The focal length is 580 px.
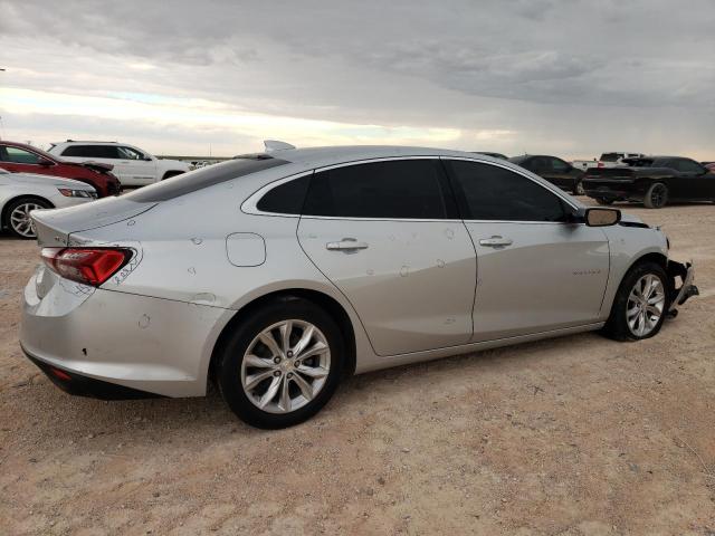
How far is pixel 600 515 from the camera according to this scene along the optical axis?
2490 mm

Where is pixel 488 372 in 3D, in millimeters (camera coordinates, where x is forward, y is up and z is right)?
(3984, -713, 896)

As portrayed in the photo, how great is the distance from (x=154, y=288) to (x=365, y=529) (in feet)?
4.65

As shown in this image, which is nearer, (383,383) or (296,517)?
(296,517)

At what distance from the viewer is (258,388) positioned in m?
3.08

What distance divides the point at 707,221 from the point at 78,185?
499 inches

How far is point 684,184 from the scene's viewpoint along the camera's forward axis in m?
15.8

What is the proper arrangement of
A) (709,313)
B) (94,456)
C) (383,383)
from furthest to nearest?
(709,313), (383,383), (94,456)

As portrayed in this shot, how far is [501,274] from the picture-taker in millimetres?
3730

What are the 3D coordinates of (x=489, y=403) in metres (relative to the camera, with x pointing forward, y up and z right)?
(3.51, -0.82, 0.80)

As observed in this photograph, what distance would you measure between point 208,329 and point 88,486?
87 centimetres

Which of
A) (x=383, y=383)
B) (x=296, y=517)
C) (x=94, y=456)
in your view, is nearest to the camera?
(x=296, y=517)

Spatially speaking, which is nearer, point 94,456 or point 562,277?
point 94,456

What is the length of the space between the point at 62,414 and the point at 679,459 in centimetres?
331

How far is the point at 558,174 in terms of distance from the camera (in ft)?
64.0

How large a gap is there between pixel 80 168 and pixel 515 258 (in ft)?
35.2

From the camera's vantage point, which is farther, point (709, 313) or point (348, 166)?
point (709, 313)

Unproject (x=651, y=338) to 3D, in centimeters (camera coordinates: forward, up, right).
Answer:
(474, -58, 239)

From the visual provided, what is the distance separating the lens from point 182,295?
9.03 feet

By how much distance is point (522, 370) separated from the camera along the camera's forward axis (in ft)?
13.2

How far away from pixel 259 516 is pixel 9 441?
1.49 m

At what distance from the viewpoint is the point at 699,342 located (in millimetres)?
4699

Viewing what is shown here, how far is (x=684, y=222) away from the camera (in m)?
12.7
